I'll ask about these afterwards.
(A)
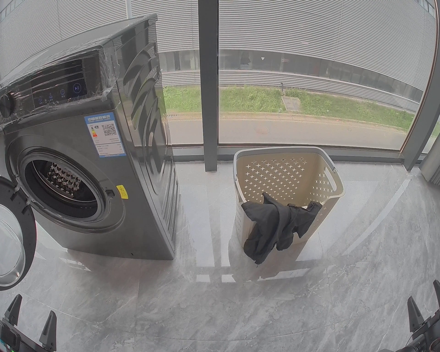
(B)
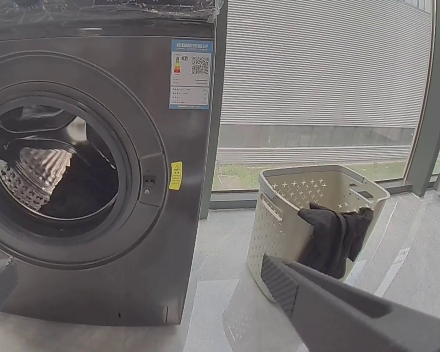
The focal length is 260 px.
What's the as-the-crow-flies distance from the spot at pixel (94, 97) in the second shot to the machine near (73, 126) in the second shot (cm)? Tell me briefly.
Roughly 16.2 cm in a straight line.
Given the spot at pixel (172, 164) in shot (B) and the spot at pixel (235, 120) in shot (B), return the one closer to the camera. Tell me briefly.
The spot at pixel (172, 164) in shot (B) sits closer.
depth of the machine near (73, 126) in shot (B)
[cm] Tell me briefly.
Estimated at 48.3 cm.
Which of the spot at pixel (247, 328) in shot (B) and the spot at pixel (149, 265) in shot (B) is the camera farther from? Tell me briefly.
The spot at pixel (247, 328) in shot (B) sits farther back.
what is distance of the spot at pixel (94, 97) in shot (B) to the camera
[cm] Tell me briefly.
Maybe 36.6 cm.
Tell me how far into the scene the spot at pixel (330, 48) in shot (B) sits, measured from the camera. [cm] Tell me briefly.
Estimated at 116.6 cm.
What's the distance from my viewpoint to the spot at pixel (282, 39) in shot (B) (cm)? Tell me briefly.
107.9 cm or so.
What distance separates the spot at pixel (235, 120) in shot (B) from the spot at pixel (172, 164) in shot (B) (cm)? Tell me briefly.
About 78.4 cm apart.
